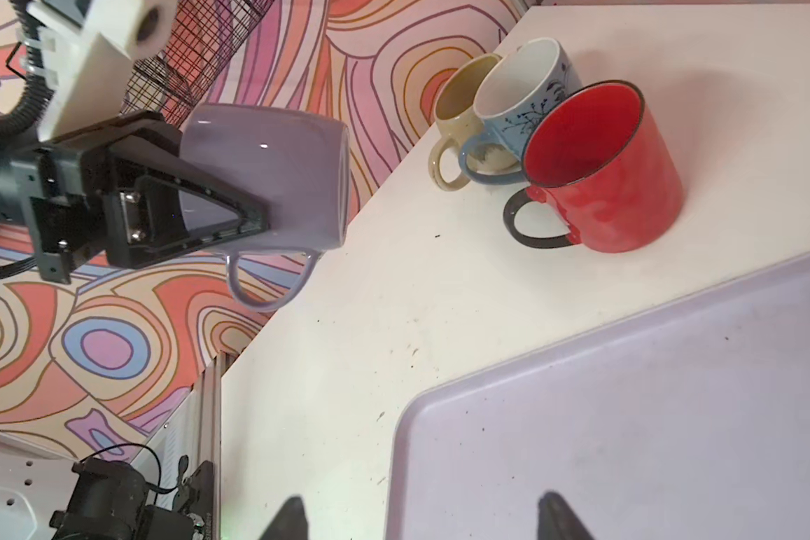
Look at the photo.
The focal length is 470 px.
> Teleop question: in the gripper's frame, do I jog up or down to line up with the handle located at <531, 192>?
down
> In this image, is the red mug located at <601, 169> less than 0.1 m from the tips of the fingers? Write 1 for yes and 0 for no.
0
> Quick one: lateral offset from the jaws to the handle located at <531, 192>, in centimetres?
8.9 cm to the right
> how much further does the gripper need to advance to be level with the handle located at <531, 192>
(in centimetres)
25.7 cm
